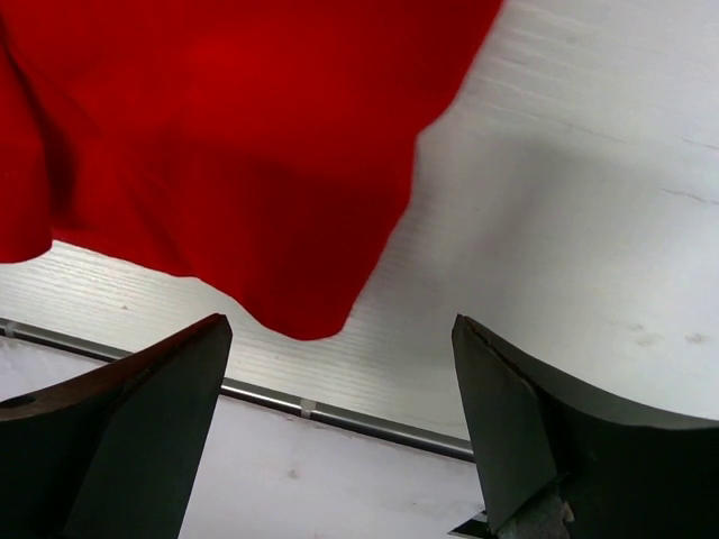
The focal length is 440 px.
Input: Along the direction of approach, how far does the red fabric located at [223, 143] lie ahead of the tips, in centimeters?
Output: 2.8 cm or so.
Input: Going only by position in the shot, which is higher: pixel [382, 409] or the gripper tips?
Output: In the shot, the gripper tips appear higher than pixel [382, 409].
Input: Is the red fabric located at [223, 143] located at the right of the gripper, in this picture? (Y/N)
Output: N
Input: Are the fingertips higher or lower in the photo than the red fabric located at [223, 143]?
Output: The fingertips are lower in the photo.
